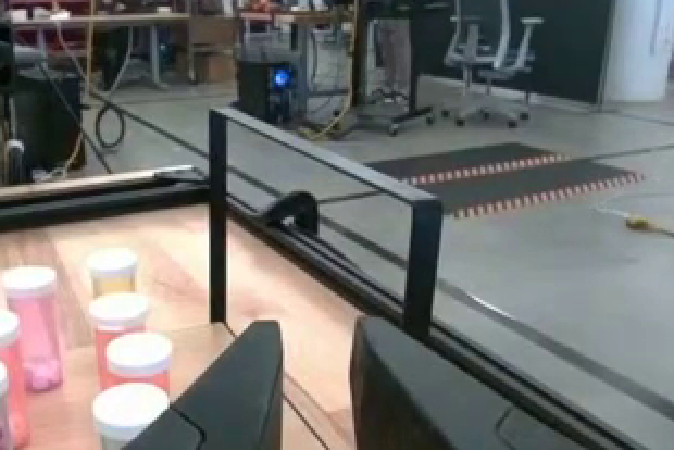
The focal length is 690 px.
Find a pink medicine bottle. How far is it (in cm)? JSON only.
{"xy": [27, 281], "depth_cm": 35.6}
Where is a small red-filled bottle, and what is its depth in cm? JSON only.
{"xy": [142, 348], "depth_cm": 28.7}
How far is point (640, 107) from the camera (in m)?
4.339
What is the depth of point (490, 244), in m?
2.599
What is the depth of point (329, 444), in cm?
35.1
